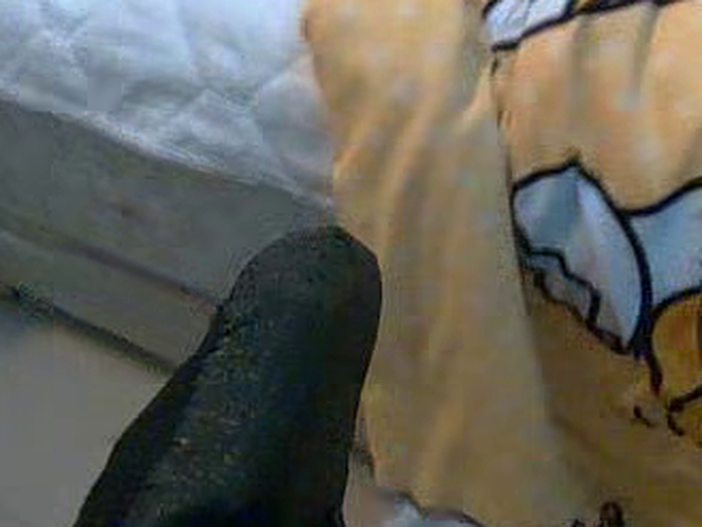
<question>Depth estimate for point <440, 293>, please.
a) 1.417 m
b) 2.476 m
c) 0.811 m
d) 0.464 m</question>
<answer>d</answer>
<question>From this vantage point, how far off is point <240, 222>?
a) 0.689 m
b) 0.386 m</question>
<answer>a</answer>
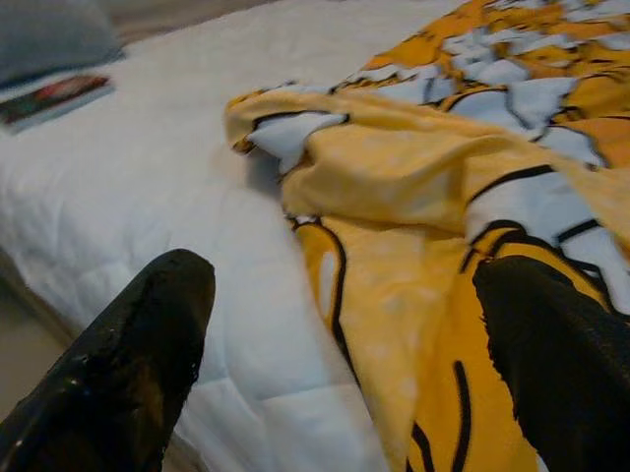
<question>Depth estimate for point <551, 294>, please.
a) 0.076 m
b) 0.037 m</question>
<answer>a</answer>
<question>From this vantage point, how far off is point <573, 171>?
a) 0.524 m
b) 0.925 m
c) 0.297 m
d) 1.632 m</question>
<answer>c</answer>
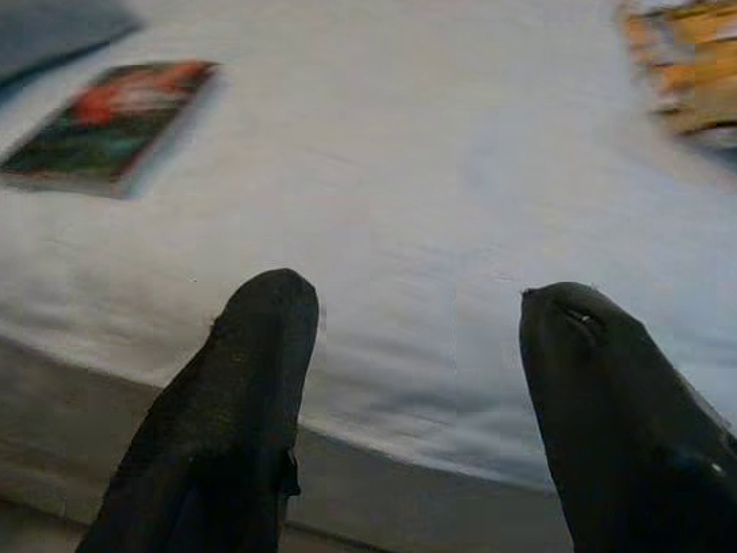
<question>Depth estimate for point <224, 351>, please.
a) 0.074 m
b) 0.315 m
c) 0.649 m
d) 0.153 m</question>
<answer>a</answer>
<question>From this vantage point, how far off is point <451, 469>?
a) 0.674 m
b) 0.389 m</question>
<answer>b</answer>
